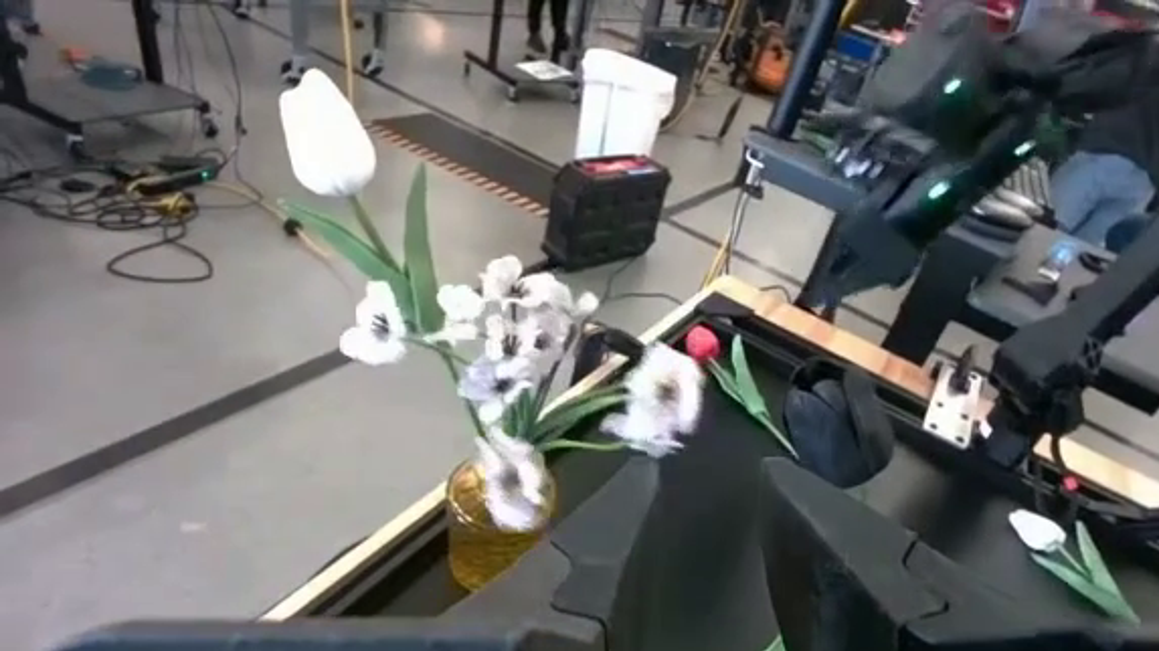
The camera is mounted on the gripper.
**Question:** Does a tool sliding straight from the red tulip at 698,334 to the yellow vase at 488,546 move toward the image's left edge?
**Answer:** yes

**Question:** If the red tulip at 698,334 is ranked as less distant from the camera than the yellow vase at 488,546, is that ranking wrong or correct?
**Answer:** wrong

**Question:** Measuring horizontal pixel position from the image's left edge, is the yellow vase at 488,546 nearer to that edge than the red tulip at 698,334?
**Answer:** yes

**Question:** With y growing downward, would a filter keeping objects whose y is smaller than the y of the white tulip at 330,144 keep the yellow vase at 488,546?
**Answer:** no

